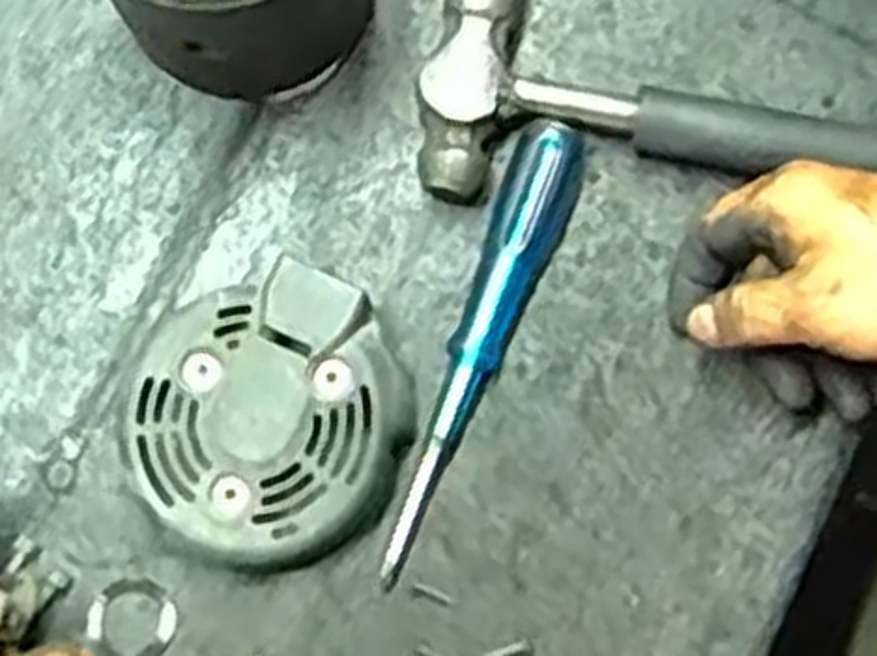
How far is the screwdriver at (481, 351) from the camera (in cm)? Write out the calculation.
Edge pixels: (566, 123), (382, 587)
True size across the view ≈ 20.4 cm
Apparent size = √((566 − 382)² + (587 − 123)²) = 499 px
Focal length ≈ 1360 px
Depth = focal length × true size ÷ apparent size = 1360 × 20.4 ÷ 499 = 55.6 cm
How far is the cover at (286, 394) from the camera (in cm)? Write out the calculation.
Edge pixels: (282, 255), (280, 568)
True size across the view ≈ 12.5 cm
Apparent size = √((282 − 280)² + (568 − 255)²) = 313 px
Depth = focal length × true size ÷ apparent size = 1360 × 12.5 ÷ 313 = 54.3 cm
